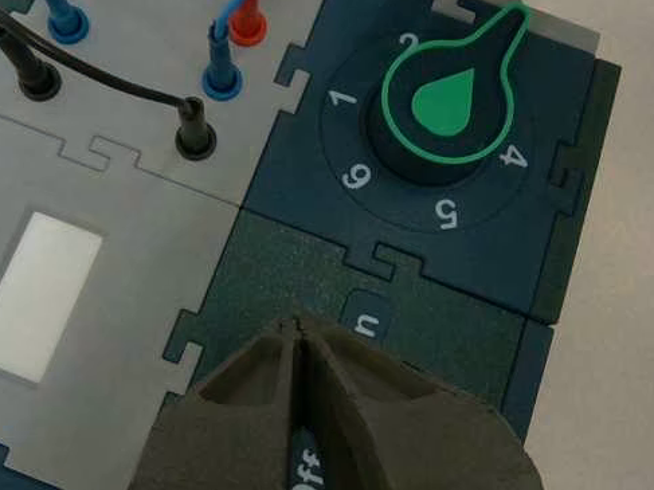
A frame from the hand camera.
**does the surface at 148,270 sit further than 24 cm away from the lens**
No

**depth check: the surface at 245,455 vs the surface at 132,399, which is farther**
The farther one is the surface at 132,399.

**what is distance of the surface at 292,345 to the camera
Round it.**
Depth: 11 cm.

